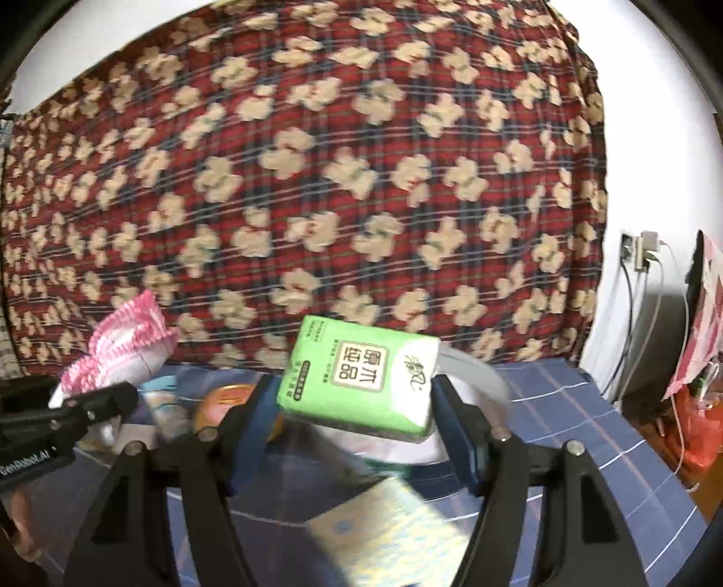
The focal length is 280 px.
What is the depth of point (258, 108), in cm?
31.2
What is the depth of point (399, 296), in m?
0.444
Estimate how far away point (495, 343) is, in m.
0.477
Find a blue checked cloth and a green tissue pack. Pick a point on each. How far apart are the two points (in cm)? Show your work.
Blue checked cloth: pixel (558, 406), depth ≈ 34.4 cm
Green tissue pack: pixel (355, 378), depth ≈ 11.3 cm
Offset in the image plane ≈ 36.4 cm
Depth offset = 34.4 - 11.3 = 23.1 cm
Total distance = sqrt(offset in the image plane^2 + depth offset^2) = sqrt(36.4^2 + 23.1^2) = 43.1 cm
